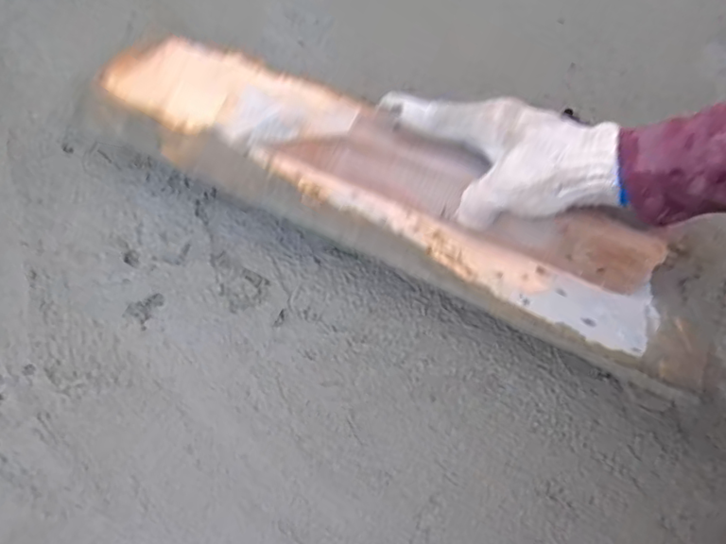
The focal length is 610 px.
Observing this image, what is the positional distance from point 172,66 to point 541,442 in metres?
0.468

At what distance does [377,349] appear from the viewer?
1.771 feet

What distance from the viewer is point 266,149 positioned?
51.7cm

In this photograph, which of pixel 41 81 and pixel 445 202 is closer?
pixel 445 202

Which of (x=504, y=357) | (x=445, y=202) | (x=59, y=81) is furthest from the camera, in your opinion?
(x=59, y=81)

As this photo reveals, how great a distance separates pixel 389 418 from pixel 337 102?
0.948 feet

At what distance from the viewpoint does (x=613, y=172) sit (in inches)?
15.97

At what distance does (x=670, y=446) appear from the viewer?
51.8 centimetres

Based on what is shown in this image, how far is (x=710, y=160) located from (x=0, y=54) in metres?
0.658

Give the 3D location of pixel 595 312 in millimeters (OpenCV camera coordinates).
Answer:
(178, 31, 473)

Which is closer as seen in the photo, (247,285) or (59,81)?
(247,285)

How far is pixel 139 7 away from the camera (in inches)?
24.83

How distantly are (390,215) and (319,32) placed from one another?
0.235m

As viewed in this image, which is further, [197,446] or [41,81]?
[41,81]

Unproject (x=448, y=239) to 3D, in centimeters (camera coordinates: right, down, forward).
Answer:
(6.8, -2.6, 48.9)

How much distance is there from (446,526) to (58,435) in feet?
1.133

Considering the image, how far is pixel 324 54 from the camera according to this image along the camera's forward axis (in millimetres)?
606

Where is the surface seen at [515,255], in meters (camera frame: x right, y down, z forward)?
(0.122, -0.013, 0.489)

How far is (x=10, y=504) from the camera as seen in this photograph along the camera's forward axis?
0.513 metres

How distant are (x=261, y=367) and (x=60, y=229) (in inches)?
9.35

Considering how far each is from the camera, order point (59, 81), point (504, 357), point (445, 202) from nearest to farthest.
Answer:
point (445, 202), point (504, 357), point (59, 81)

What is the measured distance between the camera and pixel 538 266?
488 mm

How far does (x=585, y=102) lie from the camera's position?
1.958ft
